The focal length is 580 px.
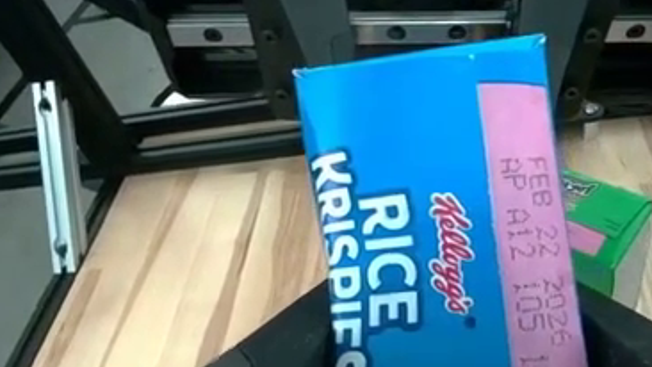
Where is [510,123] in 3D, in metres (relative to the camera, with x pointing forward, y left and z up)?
(0.082, -0.027, 0.009)

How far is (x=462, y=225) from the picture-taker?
0.081 meters

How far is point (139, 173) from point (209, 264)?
0.500ft

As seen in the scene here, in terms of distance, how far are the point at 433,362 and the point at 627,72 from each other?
0.157m

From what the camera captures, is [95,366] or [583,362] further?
[95,366]

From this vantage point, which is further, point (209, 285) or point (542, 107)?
point (209, 285)

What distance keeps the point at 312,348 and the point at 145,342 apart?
38.1cm

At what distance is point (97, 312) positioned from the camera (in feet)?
1.492

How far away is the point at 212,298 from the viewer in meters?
0.438

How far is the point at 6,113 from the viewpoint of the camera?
2.517 m

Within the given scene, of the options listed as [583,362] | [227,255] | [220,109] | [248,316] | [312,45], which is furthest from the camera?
[220,109]

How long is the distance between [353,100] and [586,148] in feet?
1.375

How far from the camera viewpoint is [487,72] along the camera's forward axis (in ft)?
0.275

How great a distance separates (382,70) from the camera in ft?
0.287

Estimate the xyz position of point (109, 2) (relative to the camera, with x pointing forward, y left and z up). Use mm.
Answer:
(447, 157, 132)

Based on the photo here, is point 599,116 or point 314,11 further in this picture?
point 599,116

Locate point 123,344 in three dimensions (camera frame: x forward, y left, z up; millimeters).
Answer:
(427, 144, -116)

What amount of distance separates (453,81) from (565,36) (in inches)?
2.92

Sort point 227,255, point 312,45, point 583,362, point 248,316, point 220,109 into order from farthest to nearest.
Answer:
point 220,109
point 227,255
point 248,316
point 312,45
point 583,362

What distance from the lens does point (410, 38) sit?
0.519 feet

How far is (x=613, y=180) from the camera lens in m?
0.419

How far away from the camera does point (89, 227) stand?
0.525 m
